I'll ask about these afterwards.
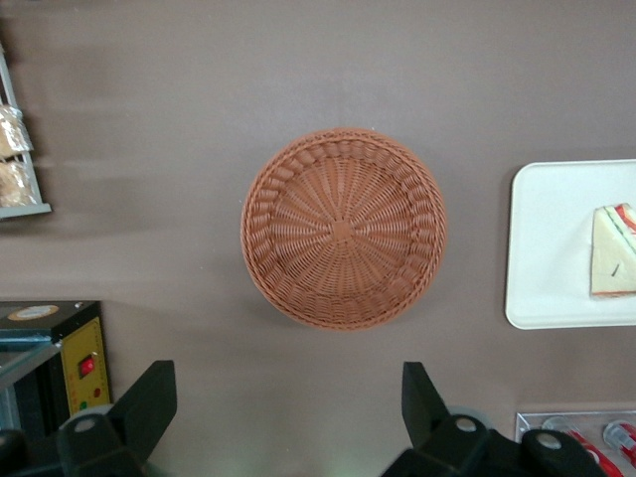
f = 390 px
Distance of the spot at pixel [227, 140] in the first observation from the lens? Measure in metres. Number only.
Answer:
0.579
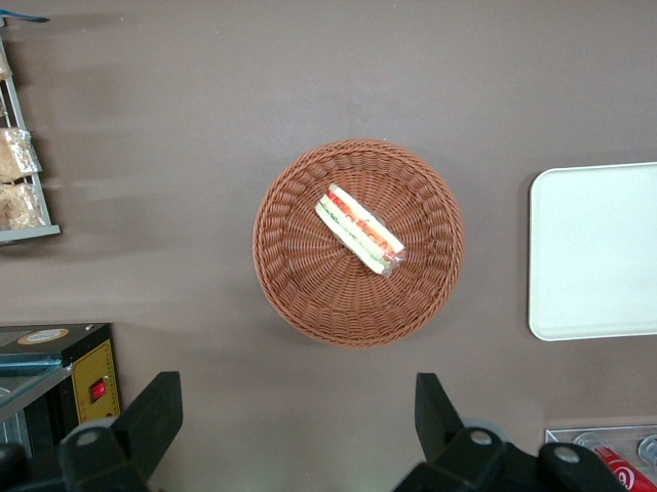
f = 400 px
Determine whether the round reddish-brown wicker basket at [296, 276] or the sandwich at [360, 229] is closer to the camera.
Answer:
sandwich
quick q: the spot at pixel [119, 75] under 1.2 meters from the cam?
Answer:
yep
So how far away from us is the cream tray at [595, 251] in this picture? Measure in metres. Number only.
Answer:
0.602
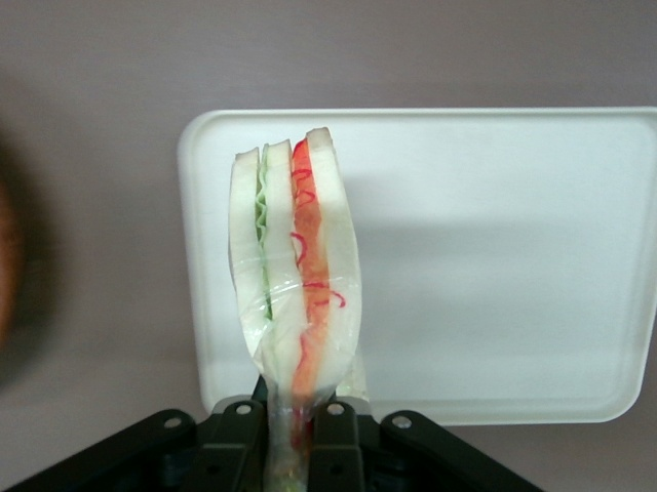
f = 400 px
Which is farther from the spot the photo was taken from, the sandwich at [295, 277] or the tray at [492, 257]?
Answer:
tray
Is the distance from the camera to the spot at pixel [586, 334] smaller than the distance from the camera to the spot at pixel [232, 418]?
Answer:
nope
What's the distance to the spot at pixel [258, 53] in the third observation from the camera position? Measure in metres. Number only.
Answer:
0.290
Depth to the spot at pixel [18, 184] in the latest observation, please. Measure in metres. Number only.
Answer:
0.308
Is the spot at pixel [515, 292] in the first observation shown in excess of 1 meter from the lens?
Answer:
nope
